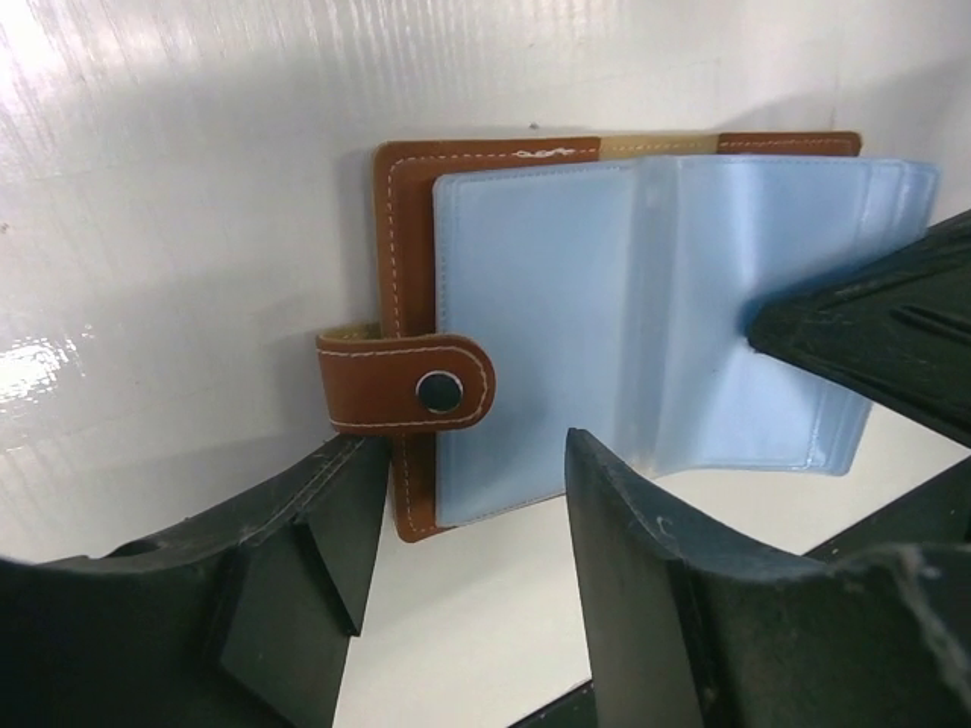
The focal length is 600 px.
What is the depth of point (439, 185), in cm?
12.6
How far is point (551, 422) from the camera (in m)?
0.16
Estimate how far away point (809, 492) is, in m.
0.26
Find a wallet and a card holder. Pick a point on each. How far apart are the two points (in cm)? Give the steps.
Wallet: at (375, 364), depth ≈ 12.5 cm
Card holder: at (609, 281), depth ≈ 15.4 cm
Offset in the image plane ≈ 5.9 cm
Depth offset = 15.4 − 12.5 = 2.9 cm
Total distance = √(offset in the image plane² + depth offset²) = √(5.9² + 2.9²) = 6.6 cm
